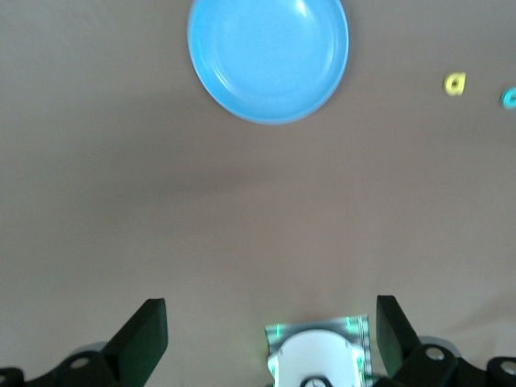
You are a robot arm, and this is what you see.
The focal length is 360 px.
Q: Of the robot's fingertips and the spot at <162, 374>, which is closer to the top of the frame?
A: the robot's fingertips
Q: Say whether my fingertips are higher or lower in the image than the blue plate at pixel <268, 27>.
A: lower
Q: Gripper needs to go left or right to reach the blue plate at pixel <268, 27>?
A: left
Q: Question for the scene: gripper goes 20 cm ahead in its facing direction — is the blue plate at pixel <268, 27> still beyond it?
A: yes
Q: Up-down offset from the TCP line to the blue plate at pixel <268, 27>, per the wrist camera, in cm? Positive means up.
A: +21.8
